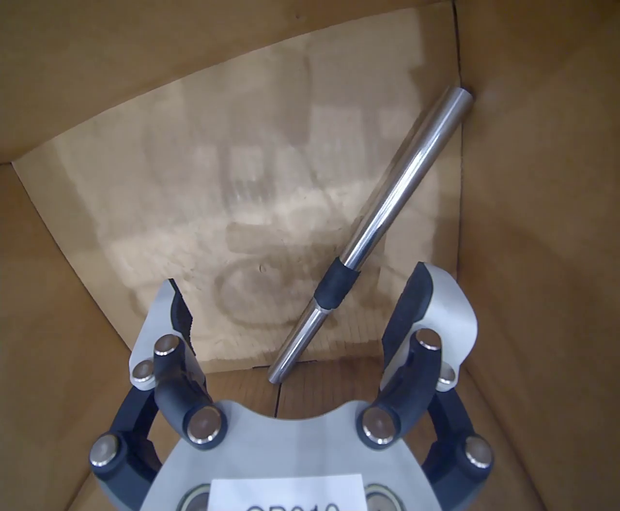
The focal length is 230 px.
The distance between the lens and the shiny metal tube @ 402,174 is 124 mm.
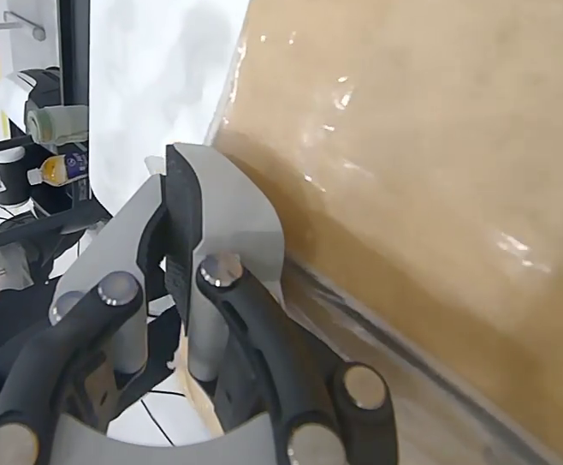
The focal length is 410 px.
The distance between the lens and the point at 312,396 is 70 mm.
